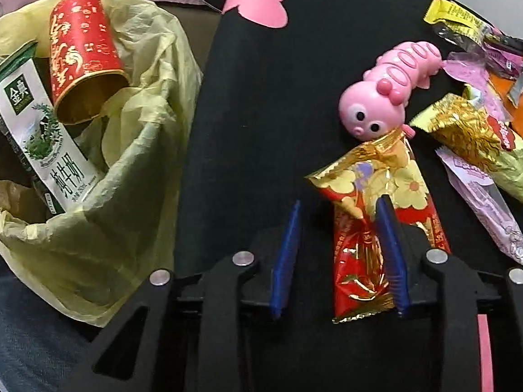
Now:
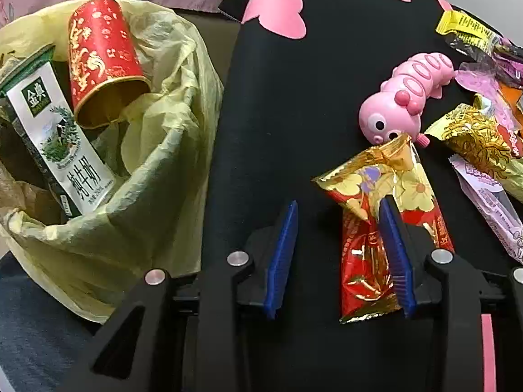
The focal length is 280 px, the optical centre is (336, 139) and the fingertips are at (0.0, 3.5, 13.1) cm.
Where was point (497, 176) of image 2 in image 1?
[487, 169]
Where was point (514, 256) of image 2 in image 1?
[505, 252]
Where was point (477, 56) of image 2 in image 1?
[467, 46]
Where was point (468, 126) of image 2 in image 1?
[456, 117]
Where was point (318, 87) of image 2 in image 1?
[298, 77]
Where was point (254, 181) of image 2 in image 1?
[228, 176]
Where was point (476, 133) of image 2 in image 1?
[464, 124]
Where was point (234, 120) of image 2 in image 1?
[209, 113]
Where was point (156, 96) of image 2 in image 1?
[135, 90]
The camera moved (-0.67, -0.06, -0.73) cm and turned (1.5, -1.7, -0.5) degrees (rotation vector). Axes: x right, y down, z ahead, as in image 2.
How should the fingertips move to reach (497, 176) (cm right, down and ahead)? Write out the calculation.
Match in image 1: (487, 169)
Lens distortion: too large to triangulate
Estimated depth ≈ 18.2 cm
Right of the camera ≈ 12.0 cm
Down from the camera ≈ 2.8 cm
Offset = (right, down, depth) - fingertips = (12.0, 2.8, 18.2) - (0.0, 3.5, 13.1) = (12.0, -0.7, 5.1) cm
Would the fingertips close on that exact spot? no
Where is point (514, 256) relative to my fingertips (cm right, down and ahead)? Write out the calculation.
Match in image 1: (505, 252)
Lens distortion: too large to triangulate
Estimated depth ≈ 15.7 cm
Right of the camera ≈ 12.7 cm
Down from the camera ≈ 8.4 cm
Offset = (right, down, depth) - fingertips = (12.7, 8.4, 15.7) - (0.0, 3.5, 13.1) = (12.7, 4.9, 2.6) cm
Would the fingertips close on that exact spot? no
